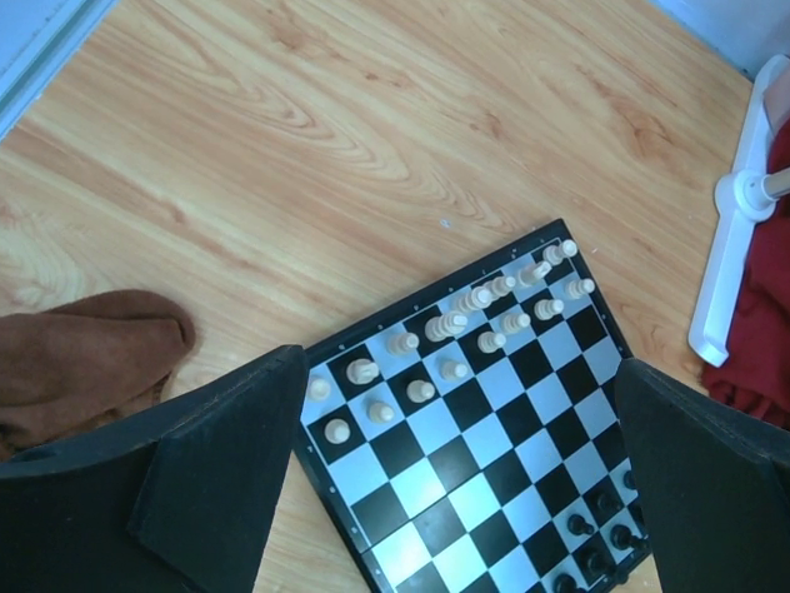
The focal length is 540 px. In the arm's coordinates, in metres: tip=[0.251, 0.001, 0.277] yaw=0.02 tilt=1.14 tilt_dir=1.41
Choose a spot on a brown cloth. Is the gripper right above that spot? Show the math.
Brown cloth: at (44, 374)
Going straight down, the gripper lands at: (334, 400)
Gap right in the image: about -0.167 m
Gap up in the image: about 0.008 m
Image right, in the arm's axes = (cos(yaw), sin(yaw)) = (cos(0.02), sin(0.02)) = (1.000, 0.020)
Image up, in the arm's axes = (-sin(yaw), cos(yaw)) = (-0.020, 1.000)
Move = gap right * image right + gap up * image up = -0.167 * (1.000, 0.020) + 0.008 * (-0.020, 1.000) = (-0.167, 0.005) m
Goal = tip + move = (0.251, 0.001) + (-0.167, 0.005) = (0.084, 0.006) m
Distance to move = sqrt((-0.167)^2 + 0.005^2) = 0.167 m
Lined up (within 0.02 m)? 0.167 >= 0.02, so no
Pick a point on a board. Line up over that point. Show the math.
Board: at (453, 486)
Going straight down, the gripper lands at: (334, 400)
Gap right in the image: about 0.091 m
Gap up in the image: about -0.059 m
Image right, in the arm's axes = (cos(yaw), sin(yaw)) = (cos(0.02), sin(0.02)) = (1.000, 0.020)
Image up, in the arm's axes = (-sin(yaw), cos(yaw)) = (-0.020, 1.000)
Move = gap right * image right + gap up * image up = 0.091 * (1.000, 0.020) + (-0.059) * (-0.020, 1.000) = (0.092, -0.057) m
Goal = tip + move = (0.251, 0.001) + (0.092, -0.057) = (0.343, -0.056) m
Distance to move = sqrt(0.092^2 + (-0.057)^2) = 0.108 m
Lined up before moving (within 0.02 m)? 0.108 >= 0.02, so no
